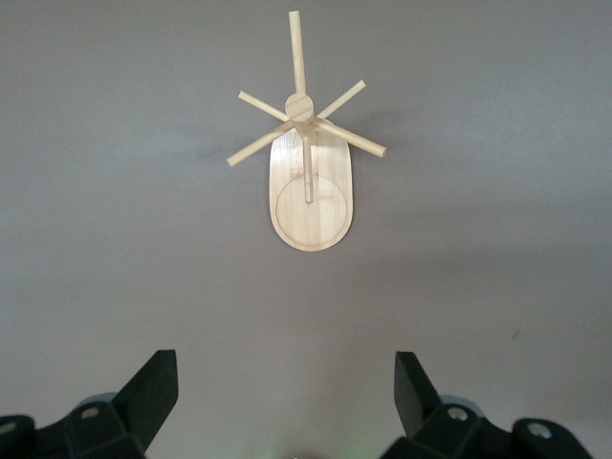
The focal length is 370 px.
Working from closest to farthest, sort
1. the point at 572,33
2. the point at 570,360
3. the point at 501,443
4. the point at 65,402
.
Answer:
the point at 501,443 < the point at 572,33 < the point at 570,360 < the point at 65,402

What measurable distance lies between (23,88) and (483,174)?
0.774 meters

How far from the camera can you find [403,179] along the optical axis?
2.018ft

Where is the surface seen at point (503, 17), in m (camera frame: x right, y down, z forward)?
(0.302, -0.335, 0.570)

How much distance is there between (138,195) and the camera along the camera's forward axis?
0.633 metres

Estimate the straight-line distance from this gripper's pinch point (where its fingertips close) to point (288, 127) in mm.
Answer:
267

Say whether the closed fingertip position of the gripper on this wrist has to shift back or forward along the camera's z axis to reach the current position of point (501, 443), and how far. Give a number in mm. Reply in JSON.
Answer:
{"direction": "back", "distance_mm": 65}

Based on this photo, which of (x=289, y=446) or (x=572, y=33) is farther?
(x=289, y=446)

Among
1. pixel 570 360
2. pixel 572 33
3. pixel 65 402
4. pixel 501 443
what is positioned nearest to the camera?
pixel 501 443

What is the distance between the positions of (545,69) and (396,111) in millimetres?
241

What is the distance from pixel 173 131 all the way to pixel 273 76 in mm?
187

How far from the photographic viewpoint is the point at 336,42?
22.99 inches

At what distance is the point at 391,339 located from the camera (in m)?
0.661

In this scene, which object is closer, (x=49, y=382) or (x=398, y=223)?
(x=398, y=223)

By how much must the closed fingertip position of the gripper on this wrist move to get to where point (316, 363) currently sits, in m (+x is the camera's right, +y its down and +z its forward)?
(0.025, 0.175, 0.509)

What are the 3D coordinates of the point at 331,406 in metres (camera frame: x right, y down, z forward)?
(0.041, 0.322, 0.687)

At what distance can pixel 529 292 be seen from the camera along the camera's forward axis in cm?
63.9

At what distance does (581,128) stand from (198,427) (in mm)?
854

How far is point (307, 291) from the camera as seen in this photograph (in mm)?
651

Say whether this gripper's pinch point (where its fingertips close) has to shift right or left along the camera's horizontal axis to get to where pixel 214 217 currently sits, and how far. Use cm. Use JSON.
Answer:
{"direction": "left", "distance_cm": 15.1}

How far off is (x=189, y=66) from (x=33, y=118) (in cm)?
28.0

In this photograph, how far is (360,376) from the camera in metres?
0.675

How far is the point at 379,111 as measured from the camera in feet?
1.964

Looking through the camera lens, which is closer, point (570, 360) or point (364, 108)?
point (364, 108)

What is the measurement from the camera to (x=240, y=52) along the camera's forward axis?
591 millimetres

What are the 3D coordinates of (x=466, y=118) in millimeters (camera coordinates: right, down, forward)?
(254, -187, 596)

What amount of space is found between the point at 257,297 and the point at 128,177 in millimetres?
303
